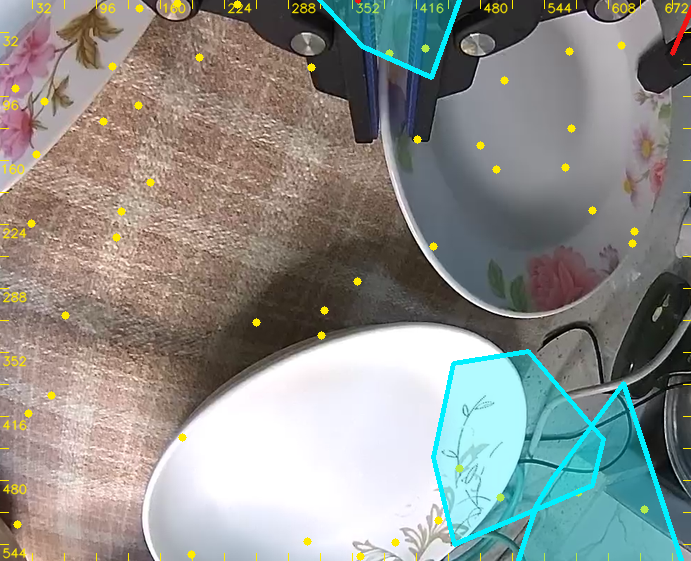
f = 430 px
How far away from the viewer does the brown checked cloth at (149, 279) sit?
The brown checked cloth at (149, 279) appears at a camera distance of 5.3 inches.

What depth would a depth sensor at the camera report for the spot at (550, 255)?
By my estimate, the spot at (550, 255) is 7.0 inches from the camera.

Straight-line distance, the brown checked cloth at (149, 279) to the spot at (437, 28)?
The estimated distance from the spot at (437, 28) to the brown checked cloth at (149, 279) is 4.5 inches.

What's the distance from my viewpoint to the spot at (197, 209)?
The spot at (197, 209) sits 5.3 inches from the camera.

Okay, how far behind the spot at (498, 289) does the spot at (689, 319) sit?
The camera's distance to the spot at (689, 319) is greater than its distance to the spot at (498, 289) by 3.1 inches.

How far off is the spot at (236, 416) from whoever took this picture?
The range from the camera to the spot at (236, 416) is 6.2 inches.

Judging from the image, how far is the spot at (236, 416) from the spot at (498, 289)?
In the real scene, the spot at (236, 416) and the spot at (498, 289) are separated by 4.4 inches, point to point.

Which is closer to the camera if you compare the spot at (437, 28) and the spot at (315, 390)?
Comparing the spot at (437, 28) with the spot at (315, 390), the nearer to the camera is the spot at (437, 28).

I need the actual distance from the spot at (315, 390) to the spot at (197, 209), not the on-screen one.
The Euclidean distance from the spot at (315, 390) to the spot at (197, 209) measures 3.3 inches.

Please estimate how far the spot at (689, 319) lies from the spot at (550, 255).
The straight-line distance between the spot at (689, 319) and the spot at (550, 255) is 6.5 inches.

